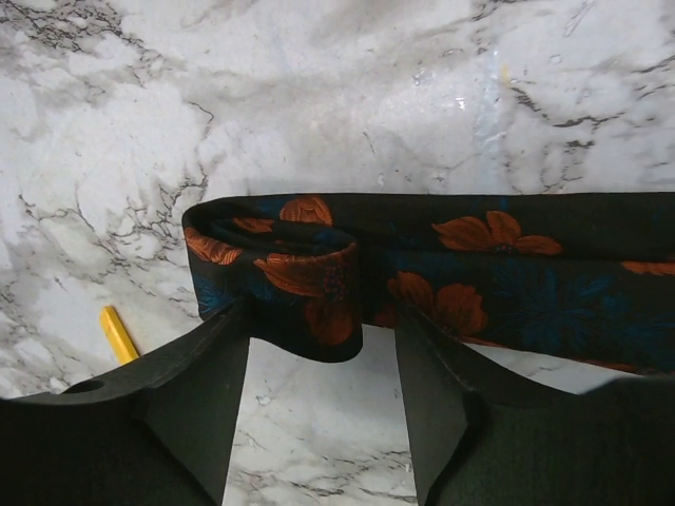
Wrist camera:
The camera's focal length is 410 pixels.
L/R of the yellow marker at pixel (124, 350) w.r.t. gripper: left
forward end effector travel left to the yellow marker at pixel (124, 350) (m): 0.028
